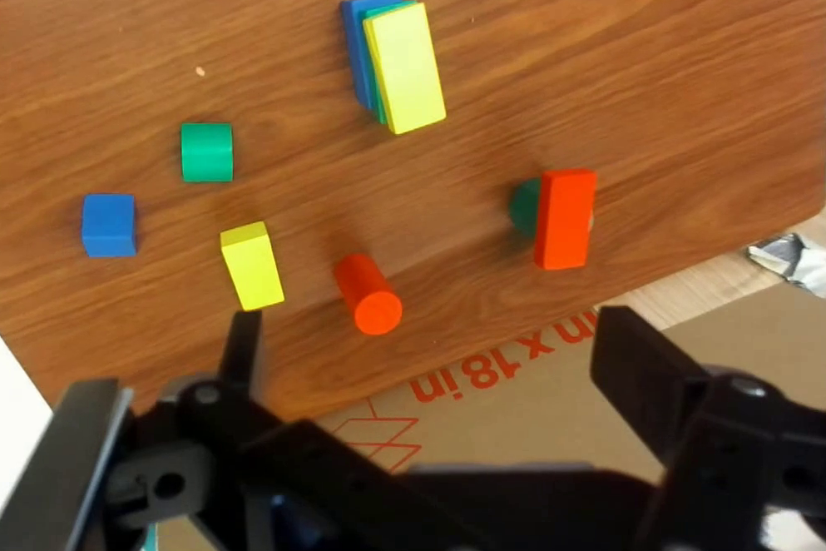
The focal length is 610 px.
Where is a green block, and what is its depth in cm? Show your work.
Position in the image: (206, 152)
Edge pixels: (207, 122), (207, 182)
Size in pixels = 182 − 122 = 60 px
True size ≈ 3.4 cm
Distance from the camera = focal length × true size / size in pixels = 610 × 3.4 / 60 = 34.6 cm
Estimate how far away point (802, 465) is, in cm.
11.3
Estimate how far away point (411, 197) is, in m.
0.41
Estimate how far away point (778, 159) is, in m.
0.44
